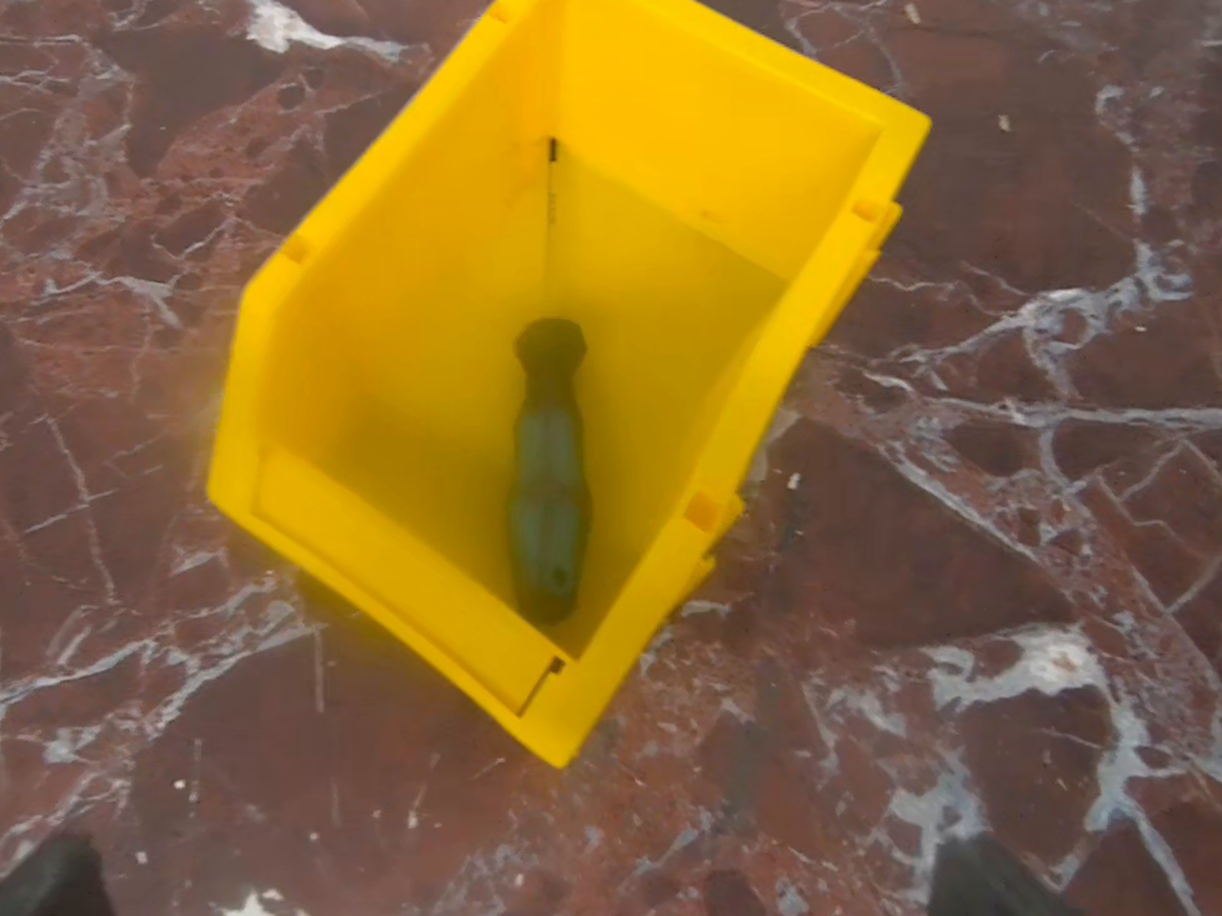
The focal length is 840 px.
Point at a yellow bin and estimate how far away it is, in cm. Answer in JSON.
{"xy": [377, 314], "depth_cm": 26.2}
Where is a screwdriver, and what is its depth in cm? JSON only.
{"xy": [549, 470], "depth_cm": 24.3}
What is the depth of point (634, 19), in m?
0.245
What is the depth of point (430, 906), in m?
0.227
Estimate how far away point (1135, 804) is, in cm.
23.4
